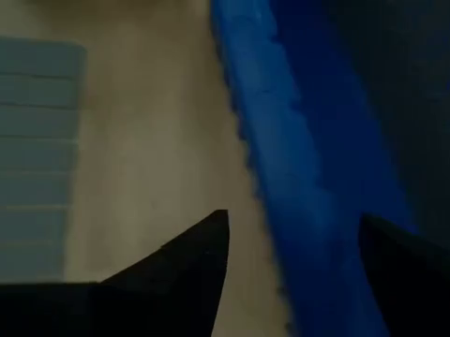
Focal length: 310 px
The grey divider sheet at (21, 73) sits 12.9 in from the gripper's fingertips.
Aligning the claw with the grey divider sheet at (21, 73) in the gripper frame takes 9.7 in left and 1.6 in up.
